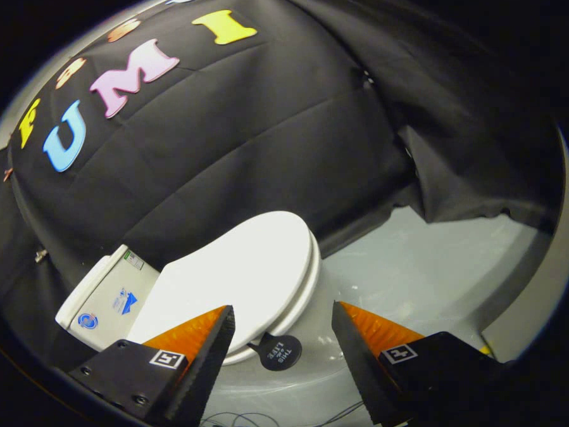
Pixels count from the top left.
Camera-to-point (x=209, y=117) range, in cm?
Estimated at 58.7 centimetres.

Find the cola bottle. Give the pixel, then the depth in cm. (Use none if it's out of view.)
none

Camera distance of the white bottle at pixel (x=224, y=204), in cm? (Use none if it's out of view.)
none

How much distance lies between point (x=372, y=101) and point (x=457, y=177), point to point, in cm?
Best guess: 48.4 centimetres.

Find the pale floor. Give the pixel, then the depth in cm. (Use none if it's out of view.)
(x=428, y=270), 52.4 centimetres

